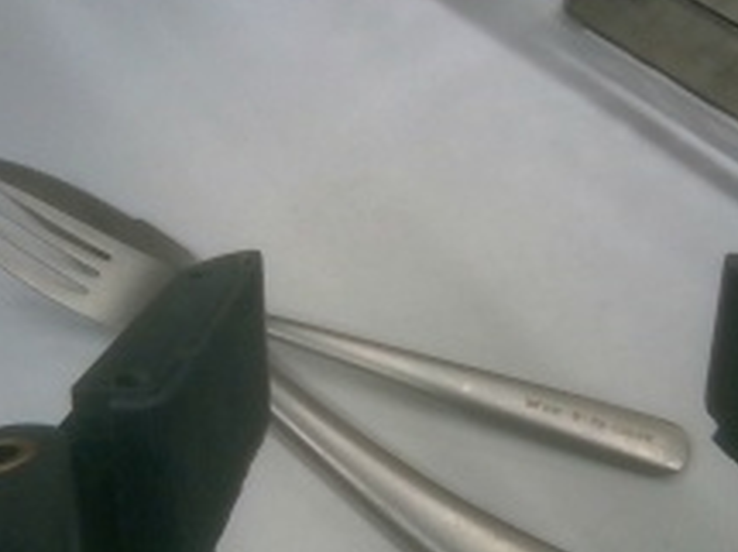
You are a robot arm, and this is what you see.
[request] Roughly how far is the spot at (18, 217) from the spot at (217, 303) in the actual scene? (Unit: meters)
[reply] It comes to 0.160 m.
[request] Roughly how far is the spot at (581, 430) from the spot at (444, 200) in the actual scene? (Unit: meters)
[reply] It comes to 0.077 m.
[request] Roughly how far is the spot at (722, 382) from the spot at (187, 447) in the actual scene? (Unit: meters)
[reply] It comes to 0.066 m.
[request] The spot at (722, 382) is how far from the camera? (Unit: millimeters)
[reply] 93 mm, roughly.
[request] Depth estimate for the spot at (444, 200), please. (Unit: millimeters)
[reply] 215 mm, roughly.
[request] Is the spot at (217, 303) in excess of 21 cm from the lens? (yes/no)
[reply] no
